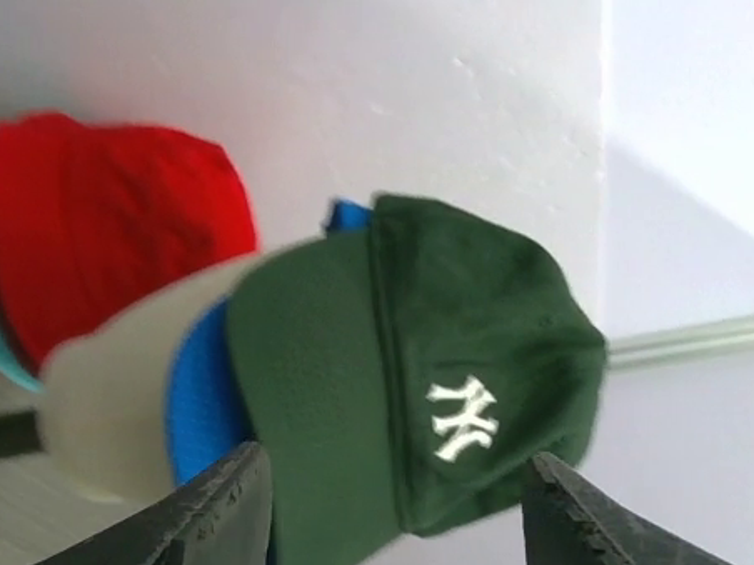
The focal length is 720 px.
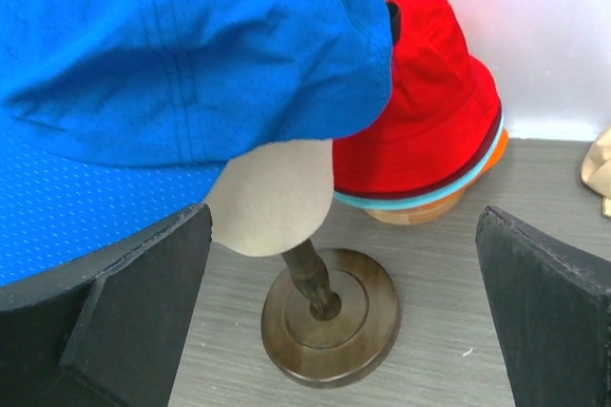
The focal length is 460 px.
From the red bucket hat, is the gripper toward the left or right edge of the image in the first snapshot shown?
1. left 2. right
2.
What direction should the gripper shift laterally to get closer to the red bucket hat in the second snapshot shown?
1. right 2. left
1.
